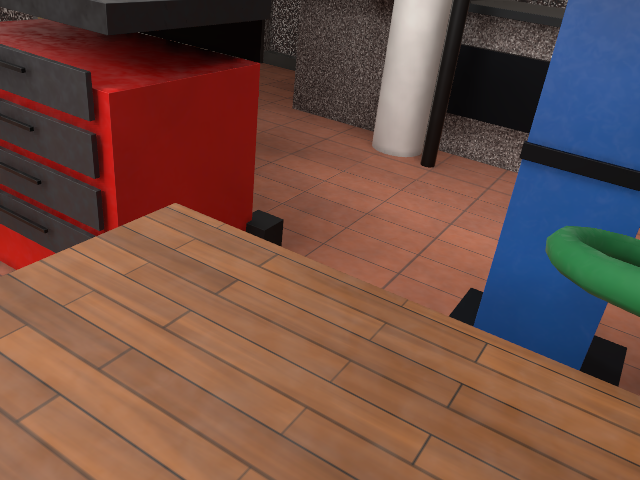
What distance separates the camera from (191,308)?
2.533ft

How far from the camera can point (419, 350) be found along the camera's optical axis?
0.744 m

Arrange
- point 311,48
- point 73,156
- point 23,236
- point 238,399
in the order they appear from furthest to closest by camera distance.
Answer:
point 311,48, point 23,236, point 73,156, point 238,399

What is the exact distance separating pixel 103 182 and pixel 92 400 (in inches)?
50.24

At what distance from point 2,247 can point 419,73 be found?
2.595m

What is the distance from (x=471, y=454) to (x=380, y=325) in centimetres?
22.5

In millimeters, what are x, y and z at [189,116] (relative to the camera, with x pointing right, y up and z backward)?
(-437, 414, -1912)

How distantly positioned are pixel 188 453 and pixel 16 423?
17.8cm

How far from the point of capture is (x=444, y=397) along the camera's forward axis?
0.672 metres

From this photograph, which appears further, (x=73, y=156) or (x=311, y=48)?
(x=311, y=48)

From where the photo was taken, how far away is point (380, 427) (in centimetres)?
62.1

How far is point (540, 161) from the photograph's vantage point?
129.5 cm

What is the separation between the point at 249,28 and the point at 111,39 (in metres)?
0.569

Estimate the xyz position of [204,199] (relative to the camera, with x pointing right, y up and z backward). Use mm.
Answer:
(-431, 151, -2130)

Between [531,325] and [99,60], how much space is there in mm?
1592

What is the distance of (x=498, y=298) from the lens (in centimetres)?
148.7

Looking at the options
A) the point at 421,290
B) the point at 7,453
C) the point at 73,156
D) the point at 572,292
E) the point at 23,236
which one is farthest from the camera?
the point at 421,290

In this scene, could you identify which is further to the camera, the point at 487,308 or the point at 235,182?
the point at 235,182

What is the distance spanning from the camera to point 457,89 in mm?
3820

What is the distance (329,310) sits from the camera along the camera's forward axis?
0.801 m

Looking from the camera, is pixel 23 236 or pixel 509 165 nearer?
pixel 23 236

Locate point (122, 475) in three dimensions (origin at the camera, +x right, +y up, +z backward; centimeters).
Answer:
(-18.5, -22.1, -53.5)

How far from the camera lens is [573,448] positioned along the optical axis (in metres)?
0.624
